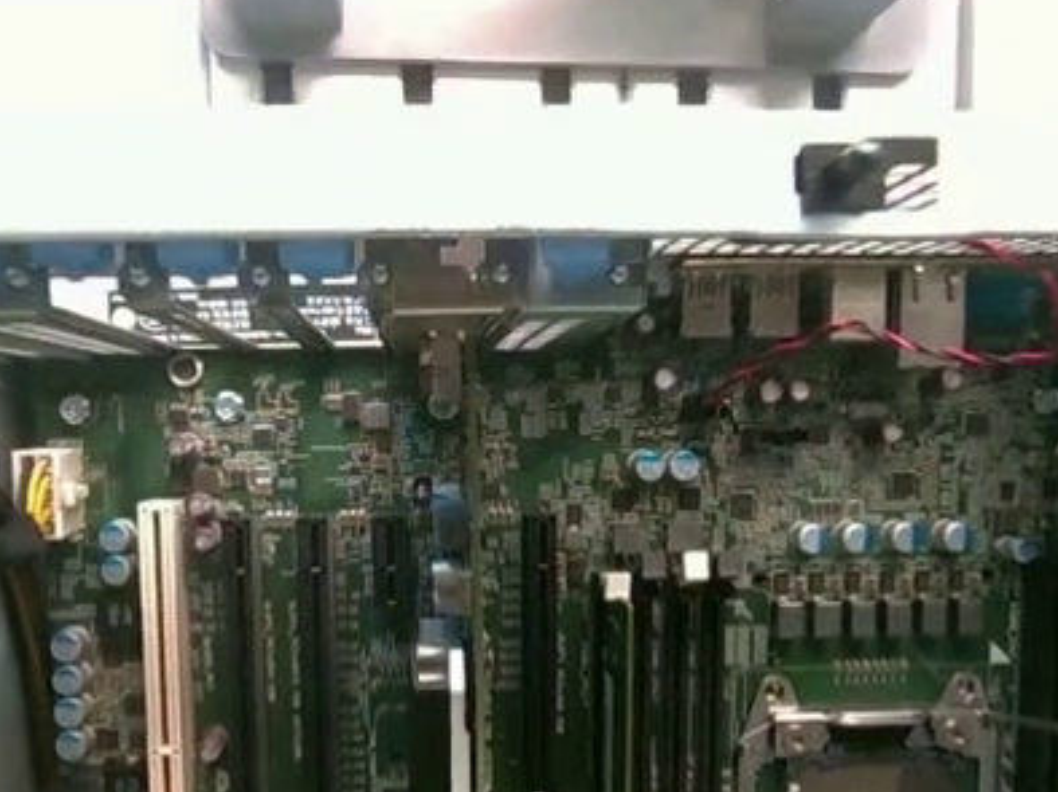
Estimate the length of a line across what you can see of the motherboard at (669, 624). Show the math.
Physical size ≈ 28.3 cm
Opposite edges: (54, 623), (1053, 626)
Size in the image = √((1053 - 54)² + (626 - 623)²) = 999 px
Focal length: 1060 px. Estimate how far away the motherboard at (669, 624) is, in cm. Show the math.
Depth = focal length · physical size / size in the image = 1060 · 28.3 / 999 = 30.0 cm
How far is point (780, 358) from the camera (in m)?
0.289
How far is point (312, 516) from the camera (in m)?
0.290
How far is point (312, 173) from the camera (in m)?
0.138
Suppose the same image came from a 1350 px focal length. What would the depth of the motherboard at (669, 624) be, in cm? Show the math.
Depth = focal length · physical size / size in the image = 1350 · 28.3 / 999 = 38.2 cm
